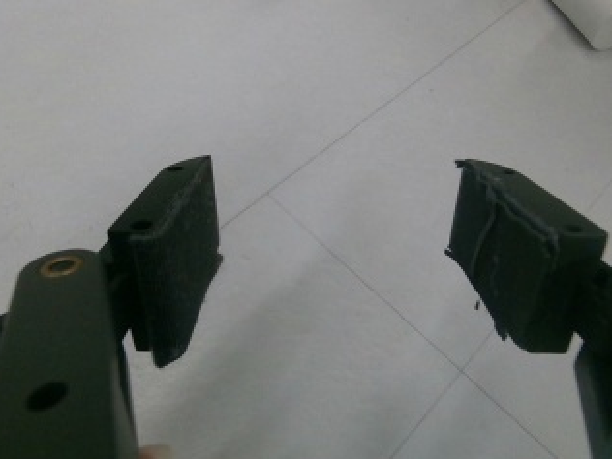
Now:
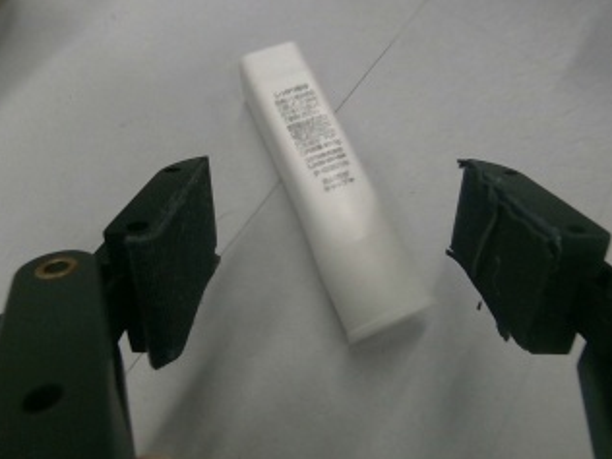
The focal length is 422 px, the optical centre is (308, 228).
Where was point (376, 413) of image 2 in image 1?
[604, 79]
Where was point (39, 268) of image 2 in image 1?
on the gripper
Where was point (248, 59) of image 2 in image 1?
out of view
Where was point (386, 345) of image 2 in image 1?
[606, 57]
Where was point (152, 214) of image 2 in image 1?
on the gripper
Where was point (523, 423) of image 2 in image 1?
out of view
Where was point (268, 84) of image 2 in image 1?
out of view
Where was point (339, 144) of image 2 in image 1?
out of view
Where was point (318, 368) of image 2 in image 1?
[568, 59]
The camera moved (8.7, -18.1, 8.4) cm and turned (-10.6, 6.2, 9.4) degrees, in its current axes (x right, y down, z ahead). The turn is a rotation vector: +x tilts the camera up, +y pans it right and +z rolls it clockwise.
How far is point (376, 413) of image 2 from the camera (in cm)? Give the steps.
In image 1: (604, 79)
Lens distortion: small
With the camera's turn undone = (604, 79) rotated by (10.6, -6.2, -9.4) degrees = (530, -48)
Parallax in y = -48 - 413 = -461 px
Pixels from centre = -48 - 228 = -276 px
Depth = (focal length × move down - pixels from centre × move ahead) / parallax = (422 × (-18.1) - (-276) × 8.4) / (-461) = (-7638.2 - (-2318.4)) / (-461) = -5319.8 / (-461) = 11.5 cm
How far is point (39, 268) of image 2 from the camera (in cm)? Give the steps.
In image 1: it moves with the camera, so can't triangulate
Depth by eye ≈ 7.4 cm
